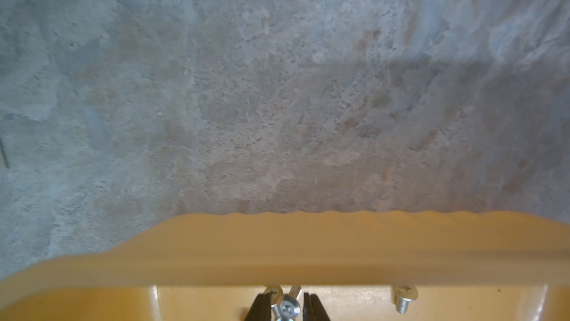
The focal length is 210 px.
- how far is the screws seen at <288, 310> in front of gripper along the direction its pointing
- 1.0 centimeters
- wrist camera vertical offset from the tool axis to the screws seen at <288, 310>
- Down 2.1 centimeters
